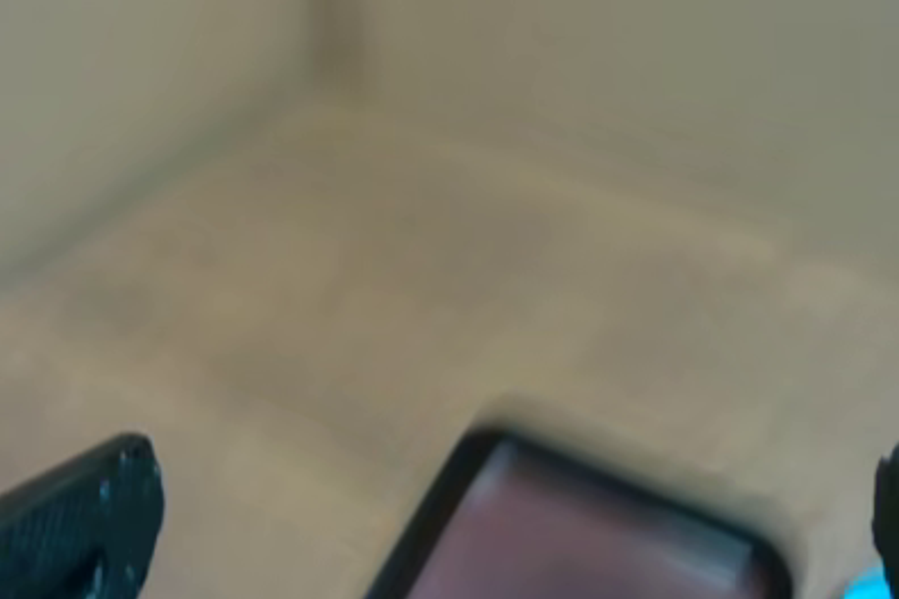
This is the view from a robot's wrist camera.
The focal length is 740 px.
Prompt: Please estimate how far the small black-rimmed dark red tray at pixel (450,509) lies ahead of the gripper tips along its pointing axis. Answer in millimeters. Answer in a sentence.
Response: The forward distance from the fingertips along the approach axis to the small black-rimmed dark red tray at pixel (450,509) is 228 millimeters.

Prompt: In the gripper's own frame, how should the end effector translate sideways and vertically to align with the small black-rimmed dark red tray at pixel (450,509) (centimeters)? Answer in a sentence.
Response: In gripper coordinates, pointing the fingers straight at the small black-rimmed dark red tray at pixel (450,509) calls for a shift of 3.9 centimeters to the left and 25.9 centimeters down.

